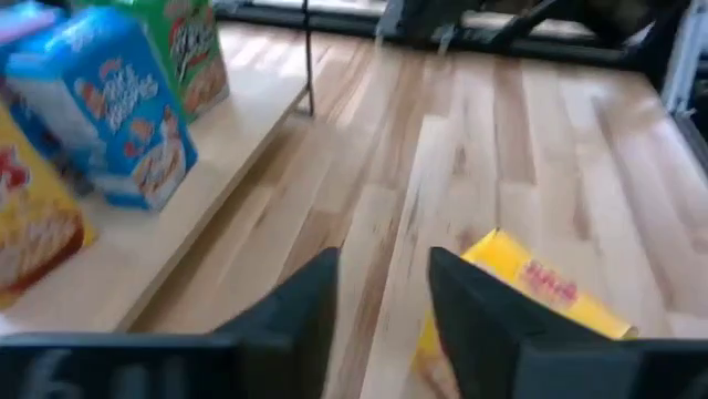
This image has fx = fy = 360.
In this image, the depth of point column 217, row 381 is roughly 3.6 centimetres.
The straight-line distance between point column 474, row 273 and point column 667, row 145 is 49.5 centimetres.
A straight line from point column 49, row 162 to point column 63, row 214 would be 5.3 centimetres long.
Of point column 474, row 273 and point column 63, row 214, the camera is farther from point column 63, row 214.
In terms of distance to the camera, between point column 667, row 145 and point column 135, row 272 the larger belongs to point column 667, row 145.
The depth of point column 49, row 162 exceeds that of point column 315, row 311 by 19.5 centimetres.
